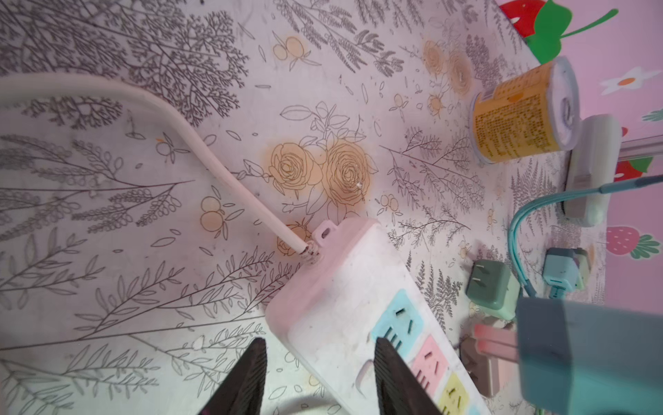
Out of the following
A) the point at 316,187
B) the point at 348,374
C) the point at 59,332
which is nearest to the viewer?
the point at 59,332

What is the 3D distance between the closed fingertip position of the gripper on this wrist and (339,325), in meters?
0.03

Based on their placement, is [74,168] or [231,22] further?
[231,22]

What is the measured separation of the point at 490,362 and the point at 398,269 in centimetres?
15.3

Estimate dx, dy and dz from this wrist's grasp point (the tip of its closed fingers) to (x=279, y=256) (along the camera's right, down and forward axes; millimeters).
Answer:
(-23, -30, 40)

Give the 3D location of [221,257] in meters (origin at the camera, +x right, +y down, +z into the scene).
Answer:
(-0.051, 0.019, 0.118)

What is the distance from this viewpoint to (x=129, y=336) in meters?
0.10

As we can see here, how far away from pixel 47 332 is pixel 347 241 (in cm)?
12.7

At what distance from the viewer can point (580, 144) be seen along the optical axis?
1.254 feet

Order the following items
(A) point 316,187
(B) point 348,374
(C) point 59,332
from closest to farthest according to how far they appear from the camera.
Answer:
(C) point 59,332 < (B) point 348,374 < (A) point 316,187

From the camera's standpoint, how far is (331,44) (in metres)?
0.15

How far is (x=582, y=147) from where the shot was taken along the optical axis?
0.38 meters

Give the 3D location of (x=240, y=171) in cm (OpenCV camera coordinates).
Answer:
(-4.3, -2.3, 12.3)

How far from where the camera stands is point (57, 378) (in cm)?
8.9

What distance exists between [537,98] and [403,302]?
0.20m

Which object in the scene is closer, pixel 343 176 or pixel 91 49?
pixel 91 49

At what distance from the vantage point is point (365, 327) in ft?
0.41

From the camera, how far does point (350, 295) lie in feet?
0.40

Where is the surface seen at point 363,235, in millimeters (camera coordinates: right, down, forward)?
(23, 9, 126)

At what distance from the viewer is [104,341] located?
0.10m

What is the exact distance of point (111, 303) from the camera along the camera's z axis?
97mm

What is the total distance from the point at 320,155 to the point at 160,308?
113 mm

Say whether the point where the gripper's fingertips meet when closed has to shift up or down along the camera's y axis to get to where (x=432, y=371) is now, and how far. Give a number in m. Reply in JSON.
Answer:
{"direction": "down", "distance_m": 0.046}

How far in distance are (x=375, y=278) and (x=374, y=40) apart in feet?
0.53

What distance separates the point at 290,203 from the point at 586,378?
0.13 meters

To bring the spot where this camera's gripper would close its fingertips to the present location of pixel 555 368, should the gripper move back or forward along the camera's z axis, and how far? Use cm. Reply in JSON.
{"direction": "back", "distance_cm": 1.8}

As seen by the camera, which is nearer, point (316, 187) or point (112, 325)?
point (112, 325)
